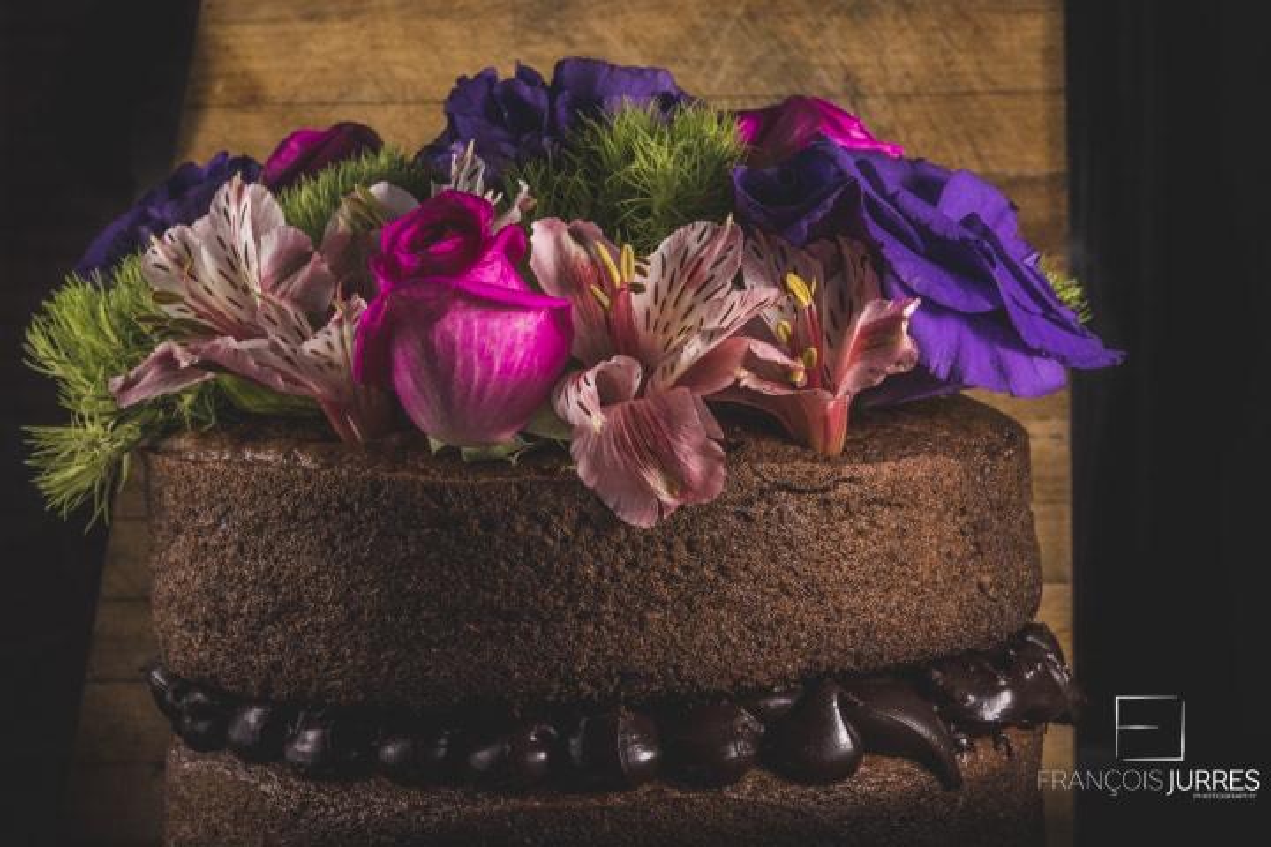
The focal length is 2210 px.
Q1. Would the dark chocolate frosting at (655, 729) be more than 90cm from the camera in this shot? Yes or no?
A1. no

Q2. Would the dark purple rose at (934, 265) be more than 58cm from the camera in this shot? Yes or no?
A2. no

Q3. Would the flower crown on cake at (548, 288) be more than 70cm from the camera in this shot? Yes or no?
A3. no

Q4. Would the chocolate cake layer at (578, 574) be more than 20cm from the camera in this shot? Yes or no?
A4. yes

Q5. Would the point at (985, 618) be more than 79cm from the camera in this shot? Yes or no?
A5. no

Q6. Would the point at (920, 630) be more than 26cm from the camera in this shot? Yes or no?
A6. yes

